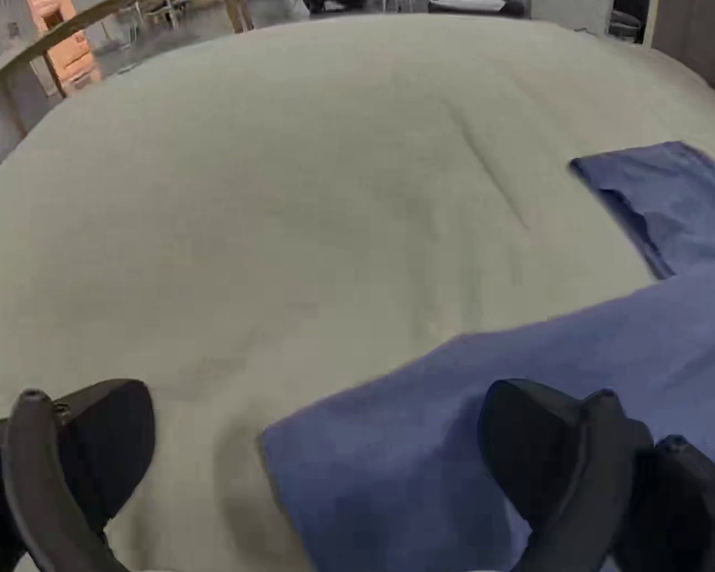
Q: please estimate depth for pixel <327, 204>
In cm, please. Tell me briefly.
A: The distance from the camera to pixel <327, 204> is 17.5 cm.
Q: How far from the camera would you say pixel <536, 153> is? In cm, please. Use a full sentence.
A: In this image, the depth of pixel <536, 153> is roughly 19.4 cm.
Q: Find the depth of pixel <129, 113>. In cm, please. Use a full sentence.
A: The distance from the camera to pixel <129, 113> comes out to 30.4 cm.
